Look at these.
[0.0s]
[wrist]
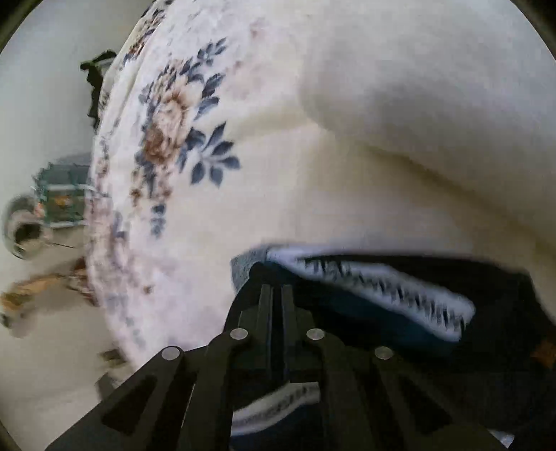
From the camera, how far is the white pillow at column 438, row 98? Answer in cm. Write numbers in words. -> six centimetres
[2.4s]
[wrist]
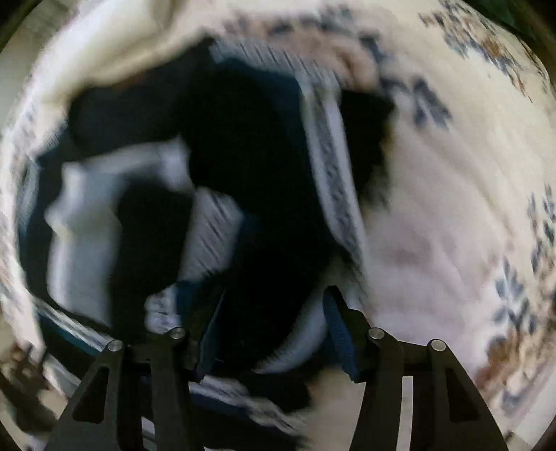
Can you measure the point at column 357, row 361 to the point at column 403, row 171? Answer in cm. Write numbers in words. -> fourteen centimetres
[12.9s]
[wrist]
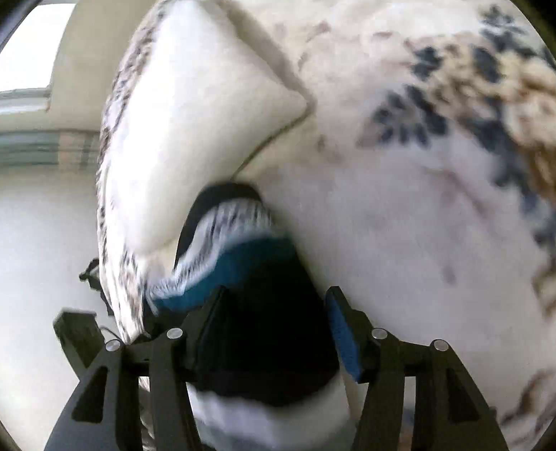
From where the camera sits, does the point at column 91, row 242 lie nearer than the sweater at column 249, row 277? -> nope
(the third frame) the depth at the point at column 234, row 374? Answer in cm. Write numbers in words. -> nine centimetres
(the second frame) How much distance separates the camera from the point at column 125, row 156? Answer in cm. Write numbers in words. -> fifteen centimetres
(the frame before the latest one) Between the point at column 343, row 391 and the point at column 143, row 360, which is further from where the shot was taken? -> the point at column 343, row 391
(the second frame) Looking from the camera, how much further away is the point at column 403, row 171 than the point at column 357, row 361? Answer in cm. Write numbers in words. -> eight centimetres
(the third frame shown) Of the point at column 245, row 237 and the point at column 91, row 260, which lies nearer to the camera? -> the point at column 245, row 237
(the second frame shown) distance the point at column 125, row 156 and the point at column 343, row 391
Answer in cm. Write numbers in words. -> twenty-eight centimetres
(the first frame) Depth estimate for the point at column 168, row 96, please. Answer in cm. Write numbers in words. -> twenty centimetres
